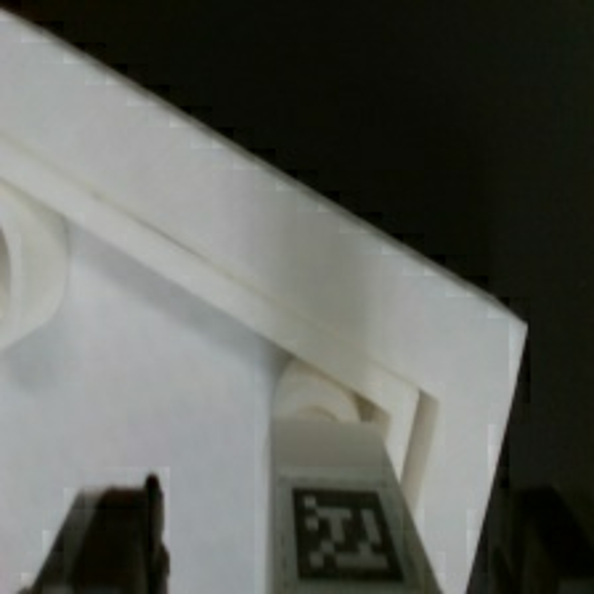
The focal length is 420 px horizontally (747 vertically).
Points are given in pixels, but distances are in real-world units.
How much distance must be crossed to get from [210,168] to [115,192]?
3.0cm

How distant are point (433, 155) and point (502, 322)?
41 mm

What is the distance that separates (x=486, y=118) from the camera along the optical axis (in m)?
0.14

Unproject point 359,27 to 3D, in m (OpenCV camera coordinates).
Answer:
(0.020, -0.051, 0.143)

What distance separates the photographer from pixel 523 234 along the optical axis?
14.6 cm

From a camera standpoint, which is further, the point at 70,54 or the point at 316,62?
the point at 316,62

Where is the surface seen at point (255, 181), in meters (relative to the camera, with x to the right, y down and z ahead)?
(-0.013, -0.018, 0.123)

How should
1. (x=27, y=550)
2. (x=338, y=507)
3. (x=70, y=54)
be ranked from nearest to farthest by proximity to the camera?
(x=338, y=507)
(x=70, y=54)
(x=27, y=550)

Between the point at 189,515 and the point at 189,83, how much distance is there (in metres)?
0.09

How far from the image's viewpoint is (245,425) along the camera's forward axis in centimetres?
15.7

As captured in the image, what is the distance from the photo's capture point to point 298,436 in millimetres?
108

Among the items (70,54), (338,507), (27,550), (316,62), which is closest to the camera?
(338,507)

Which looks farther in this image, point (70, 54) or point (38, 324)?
point (38, 324)

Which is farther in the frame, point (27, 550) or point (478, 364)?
point (27, 550)

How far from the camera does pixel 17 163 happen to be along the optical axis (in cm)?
12.7

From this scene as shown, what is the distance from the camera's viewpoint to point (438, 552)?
0.13 meters

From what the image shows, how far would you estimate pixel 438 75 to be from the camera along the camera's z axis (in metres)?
0.14

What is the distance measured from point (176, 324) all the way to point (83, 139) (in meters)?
0.05

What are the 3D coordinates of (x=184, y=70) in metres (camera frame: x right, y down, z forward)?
(-0.041, -0.044, 0.148)

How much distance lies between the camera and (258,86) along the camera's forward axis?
14.7 cm

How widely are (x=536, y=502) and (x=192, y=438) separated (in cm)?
11.8

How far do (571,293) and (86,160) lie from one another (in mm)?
161

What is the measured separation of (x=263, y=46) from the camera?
0.477ft
